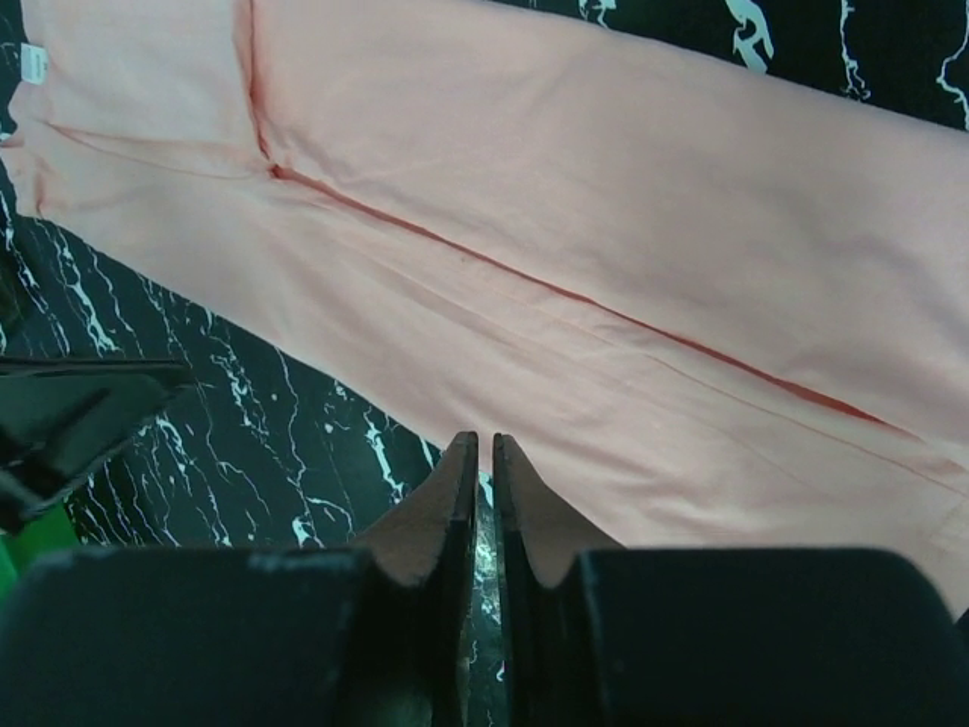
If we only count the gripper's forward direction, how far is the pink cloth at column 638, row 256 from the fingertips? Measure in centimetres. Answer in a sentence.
I'd say 13.4cm.
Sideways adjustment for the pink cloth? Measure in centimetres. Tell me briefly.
Probably 7.0cm to the right.
